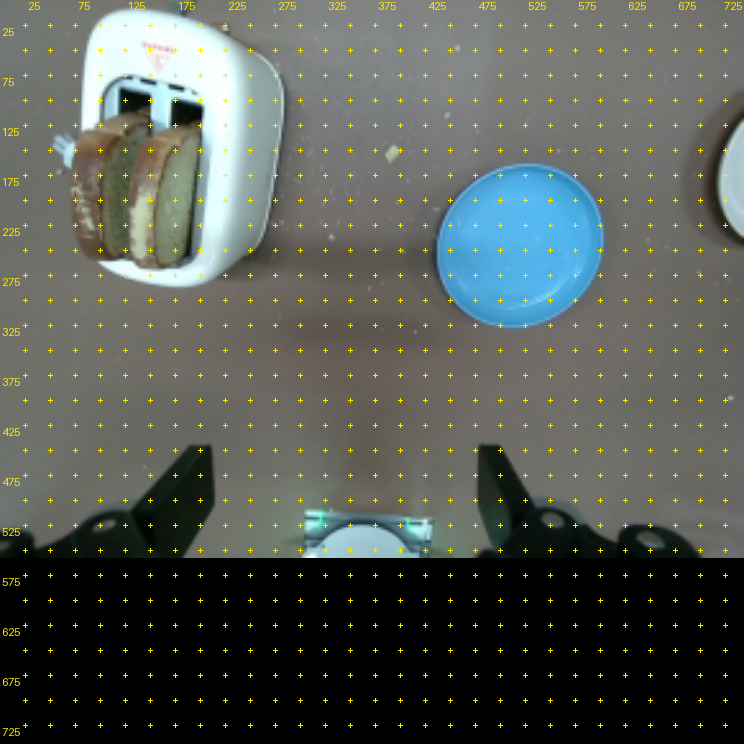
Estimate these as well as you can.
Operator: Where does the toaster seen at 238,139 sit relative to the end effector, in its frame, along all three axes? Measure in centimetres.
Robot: Left 10.3 cm, up 16.2 cm, forward 21.9 cm.
